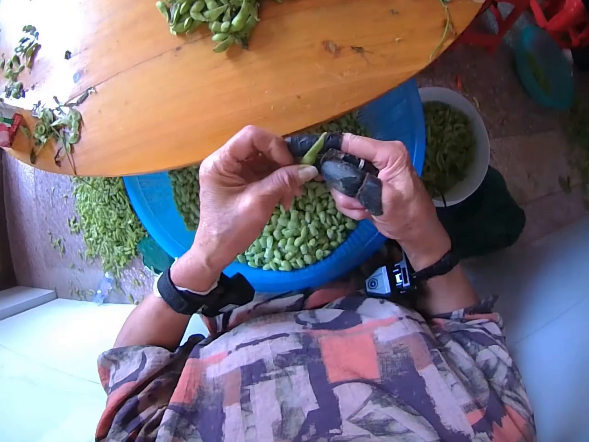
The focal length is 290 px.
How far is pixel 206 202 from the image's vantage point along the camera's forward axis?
0.229 m

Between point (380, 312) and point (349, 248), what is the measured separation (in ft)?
0.312

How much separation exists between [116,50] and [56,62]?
0.123 m

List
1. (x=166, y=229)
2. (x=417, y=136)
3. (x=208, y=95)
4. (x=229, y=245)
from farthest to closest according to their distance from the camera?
(x=166, y=229)
(x=417, y=136)
(x=208, y=95)
(x=229, y=245)

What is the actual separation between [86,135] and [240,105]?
201 millimetres

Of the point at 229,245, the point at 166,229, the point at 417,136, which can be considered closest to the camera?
the point at 229,245

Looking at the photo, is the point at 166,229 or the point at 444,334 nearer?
the point at 444,334

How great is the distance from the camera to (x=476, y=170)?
67.0 centimetres

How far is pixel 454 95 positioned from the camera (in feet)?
2.201

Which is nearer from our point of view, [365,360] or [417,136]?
[365,360]

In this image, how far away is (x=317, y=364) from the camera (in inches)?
9.98

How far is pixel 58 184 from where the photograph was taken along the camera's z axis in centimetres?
103.1

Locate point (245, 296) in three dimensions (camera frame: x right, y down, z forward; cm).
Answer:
(-5.2, 8.4, 30.8)

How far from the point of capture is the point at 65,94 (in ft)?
0.863

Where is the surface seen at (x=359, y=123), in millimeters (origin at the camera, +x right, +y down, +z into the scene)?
(109, -155, 441)

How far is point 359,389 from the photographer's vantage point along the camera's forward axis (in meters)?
0.219

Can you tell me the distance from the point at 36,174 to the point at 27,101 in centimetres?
124.2

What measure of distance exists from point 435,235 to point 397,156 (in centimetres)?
8.4

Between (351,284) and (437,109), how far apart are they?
613mm

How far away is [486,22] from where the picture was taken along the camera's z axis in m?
0.870

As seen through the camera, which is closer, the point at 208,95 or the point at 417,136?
the point at 208,95

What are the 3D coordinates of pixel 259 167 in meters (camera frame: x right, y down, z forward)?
(-0.034, -0.052, 0.275)

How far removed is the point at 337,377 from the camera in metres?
0.235
